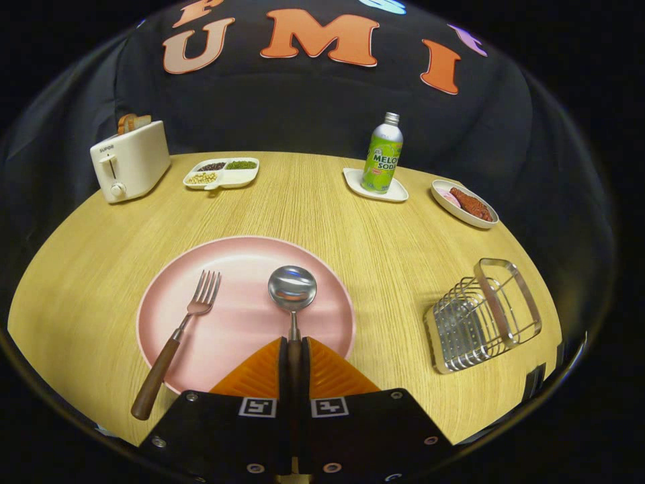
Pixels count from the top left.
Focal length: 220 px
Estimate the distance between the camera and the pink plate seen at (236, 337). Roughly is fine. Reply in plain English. Its depth is about 17 centimeters.
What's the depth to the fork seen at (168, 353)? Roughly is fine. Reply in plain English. Roughly 12 centimeters from the viewpoint.
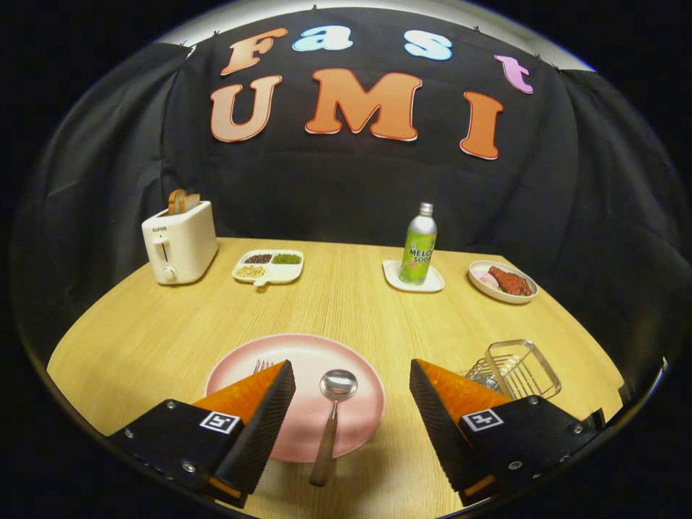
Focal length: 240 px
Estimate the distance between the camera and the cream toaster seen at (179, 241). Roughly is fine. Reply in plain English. Its depth is about 40 centimeters.
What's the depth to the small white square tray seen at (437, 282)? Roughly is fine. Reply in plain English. Roughly 51 centimeters from the viewpoint.
